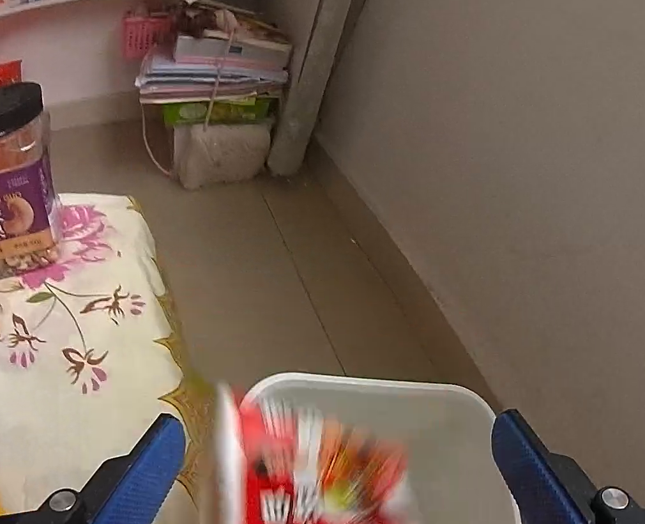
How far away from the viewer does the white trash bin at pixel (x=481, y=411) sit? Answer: 31.6 centimetres
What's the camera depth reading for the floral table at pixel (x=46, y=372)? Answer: 24.9 centimetres
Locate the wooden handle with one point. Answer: not in this picture
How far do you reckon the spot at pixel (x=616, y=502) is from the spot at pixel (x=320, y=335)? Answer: 63.3 centimetres
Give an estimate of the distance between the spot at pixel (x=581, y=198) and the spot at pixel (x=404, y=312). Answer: 41.7 centimetres
